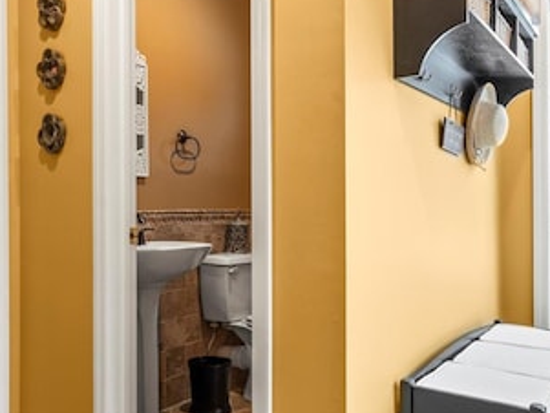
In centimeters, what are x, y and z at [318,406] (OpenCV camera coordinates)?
(12, 55, 144)

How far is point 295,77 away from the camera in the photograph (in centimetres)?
152

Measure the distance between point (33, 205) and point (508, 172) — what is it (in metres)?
2.37

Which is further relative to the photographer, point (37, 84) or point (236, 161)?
point (236, 161)

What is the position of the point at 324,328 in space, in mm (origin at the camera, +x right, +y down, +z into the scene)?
(137, 331, 1438)

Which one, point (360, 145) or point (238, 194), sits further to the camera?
point (238, 194)

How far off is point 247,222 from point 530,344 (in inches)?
83.4

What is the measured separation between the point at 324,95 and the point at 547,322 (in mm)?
2032

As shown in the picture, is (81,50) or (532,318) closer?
(81,50)

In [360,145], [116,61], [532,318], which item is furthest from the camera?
[532,318]

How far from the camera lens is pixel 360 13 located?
4.91ft

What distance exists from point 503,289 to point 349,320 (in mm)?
1836

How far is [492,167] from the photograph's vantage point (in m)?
2.76

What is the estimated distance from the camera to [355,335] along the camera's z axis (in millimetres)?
1435

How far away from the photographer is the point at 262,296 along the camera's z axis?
154 centimetres

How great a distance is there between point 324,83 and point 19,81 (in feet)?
4.86

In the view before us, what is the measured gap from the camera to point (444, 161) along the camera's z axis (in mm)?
2112

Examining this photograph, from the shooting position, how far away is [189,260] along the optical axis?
2419mm

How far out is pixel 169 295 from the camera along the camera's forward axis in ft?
10.2

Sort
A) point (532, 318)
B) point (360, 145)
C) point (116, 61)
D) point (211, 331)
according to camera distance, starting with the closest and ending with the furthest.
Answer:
point (360, 145) < point (116, 61) < point (532, 318) < point (211, 331)

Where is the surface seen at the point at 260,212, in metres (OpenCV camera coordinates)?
(-0.04, 0.02, 1.56)

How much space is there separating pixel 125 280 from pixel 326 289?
91 cm

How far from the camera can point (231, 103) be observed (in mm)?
3767
